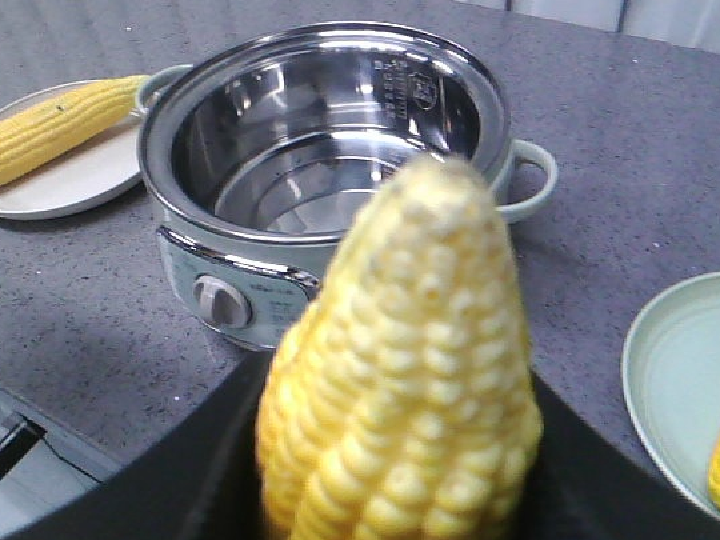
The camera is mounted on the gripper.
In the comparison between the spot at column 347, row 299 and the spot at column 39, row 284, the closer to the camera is the spot at column 347, row 299.
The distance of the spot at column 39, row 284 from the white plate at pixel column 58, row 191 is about 11.4 cm.
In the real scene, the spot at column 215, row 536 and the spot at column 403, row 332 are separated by 3.0 cm, point to point.
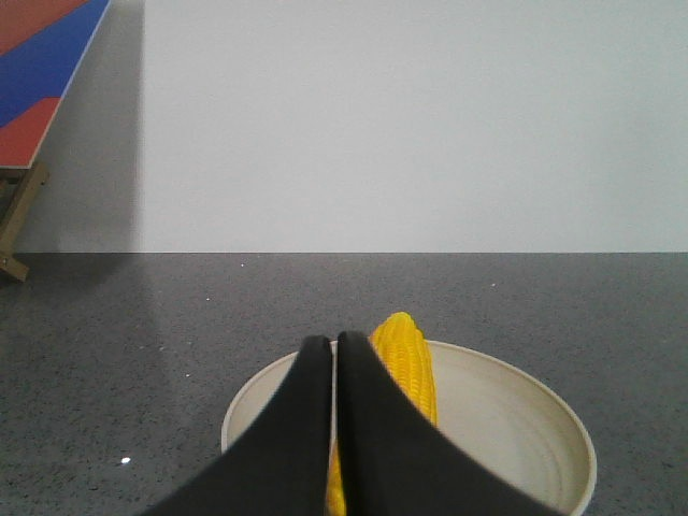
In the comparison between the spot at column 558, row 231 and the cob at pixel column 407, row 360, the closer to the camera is the cob at pixel column 407, row 360.
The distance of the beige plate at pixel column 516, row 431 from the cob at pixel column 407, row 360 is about 7.5 cm.
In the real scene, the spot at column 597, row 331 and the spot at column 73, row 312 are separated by 46.4 cm, point to point.
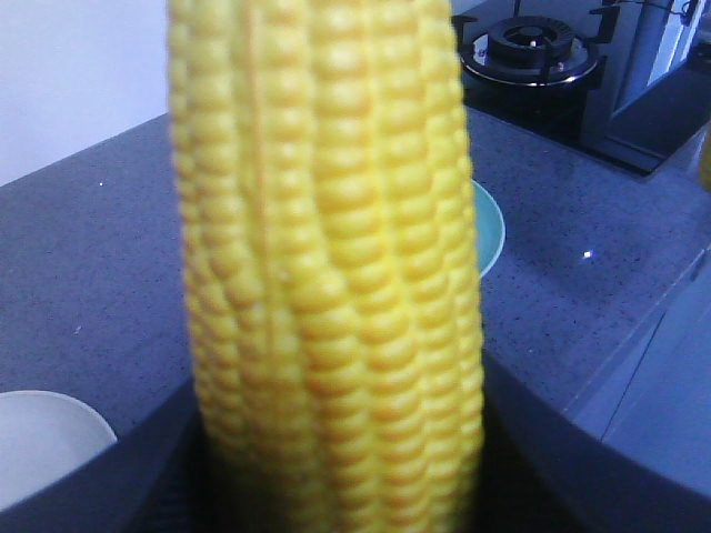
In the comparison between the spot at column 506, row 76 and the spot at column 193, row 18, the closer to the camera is the spot at column 193, row 18.
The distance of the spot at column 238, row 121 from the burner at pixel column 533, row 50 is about 77.0 cm.
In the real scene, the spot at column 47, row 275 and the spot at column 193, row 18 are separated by 54.3 cm, point to point.
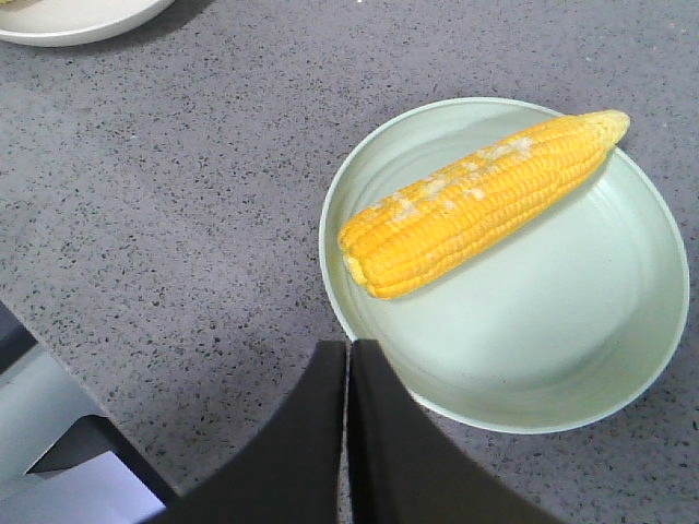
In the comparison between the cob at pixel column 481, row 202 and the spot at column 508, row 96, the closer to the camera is the cob at pixel column 481, row 202.
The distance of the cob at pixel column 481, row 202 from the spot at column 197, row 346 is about 16.2 cm.
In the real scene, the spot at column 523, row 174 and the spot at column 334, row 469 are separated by 23.5 cm, point to point.
